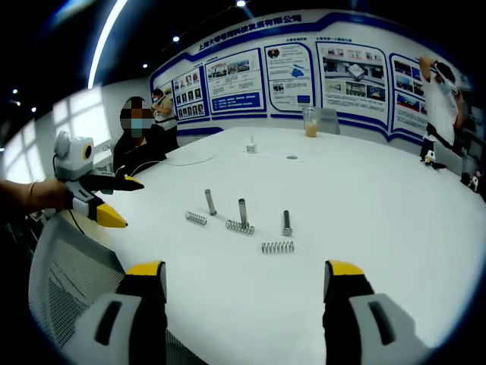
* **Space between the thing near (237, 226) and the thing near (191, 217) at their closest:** 3.9 cm
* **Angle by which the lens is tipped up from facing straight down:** 62°
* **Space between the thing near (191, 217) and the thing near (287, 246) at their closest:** 12.4 cm
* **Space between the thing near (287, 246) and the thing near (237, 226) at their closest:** 3.4 cm
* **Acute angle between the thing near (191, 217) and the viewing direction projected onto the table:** 59°
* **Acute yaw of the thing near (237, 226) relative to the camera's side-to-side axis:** 26°
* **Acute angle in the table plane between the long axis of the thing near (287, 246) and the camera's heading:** 83°
